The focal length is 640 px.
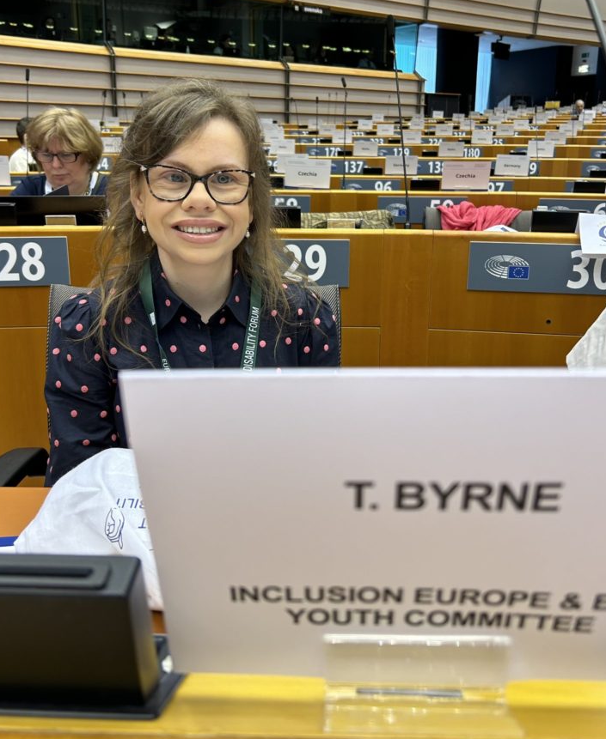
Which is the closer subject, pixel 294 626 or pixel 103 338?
pixel 294 626

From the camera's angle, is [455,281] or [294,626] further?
[455,281]

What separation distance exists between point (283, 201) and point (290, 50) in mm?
11549

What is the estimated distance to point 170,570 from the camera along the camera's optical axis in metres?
0.43

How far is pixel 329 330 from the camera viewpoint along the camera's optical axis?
145 centimetres

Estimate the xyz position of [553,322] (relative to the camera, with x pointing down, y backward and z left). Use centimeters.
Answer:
(-18, -244, -97)

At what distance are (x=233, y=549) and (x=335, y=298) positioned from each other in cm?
114

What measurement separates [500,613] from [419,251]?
2076mm

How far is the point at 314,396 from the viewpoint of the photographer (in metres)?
0.36

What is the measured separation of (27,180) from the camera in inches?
132

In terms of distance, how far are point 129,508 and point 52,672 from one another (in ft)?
1.34

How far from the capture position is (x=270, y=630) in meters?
0.45

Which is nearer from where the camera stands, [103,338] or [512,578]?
[512,578]

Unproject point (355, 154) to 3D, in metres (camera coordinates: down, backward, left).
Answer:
(-2.99, -8.70, -0.73)

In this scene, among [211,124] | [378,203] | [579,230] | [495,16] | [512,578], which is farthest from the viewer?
[495,16]

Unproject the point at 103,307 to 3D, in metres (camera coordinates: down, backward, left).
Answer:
(-0.12, -1.28, 0.40)

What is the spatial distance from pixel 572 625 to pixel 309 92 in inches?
614

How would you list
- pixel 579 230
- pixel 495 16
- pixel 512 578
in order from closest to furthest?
pixel 512 578 < pixel 579 230 < pixel 495 16

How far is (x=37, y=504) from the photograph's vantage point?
119 centimetres

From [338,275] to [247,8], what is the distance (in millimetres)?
13377

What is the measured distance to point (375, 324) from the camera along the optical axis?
8.33 feet

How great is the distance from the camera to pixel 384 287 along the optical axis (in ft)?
8.10

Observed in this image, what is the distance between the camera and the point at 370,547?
1.35 feet
